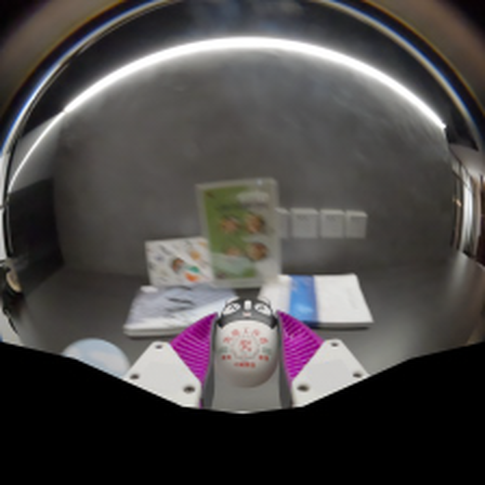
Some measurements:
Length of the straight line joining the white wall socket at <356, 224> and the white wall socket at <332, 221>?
around 10 cm
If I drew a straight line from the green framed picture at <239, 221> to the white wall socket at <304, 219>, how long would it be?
around 22 cm
